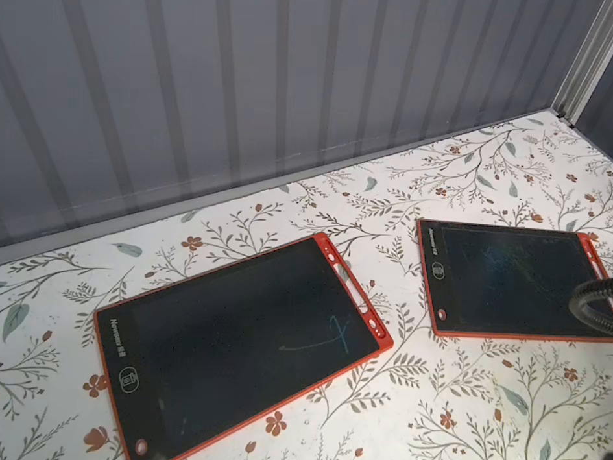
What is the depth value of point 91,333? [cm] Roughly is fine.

40

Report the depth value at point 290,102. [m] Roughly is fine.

0.50

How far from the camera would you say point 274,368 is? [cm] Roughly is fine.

38

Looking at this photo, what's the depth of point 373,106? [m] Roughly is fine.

0.55

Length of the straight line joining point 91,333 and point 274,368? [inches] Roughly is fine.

6

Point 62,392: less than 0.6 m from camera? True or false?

true

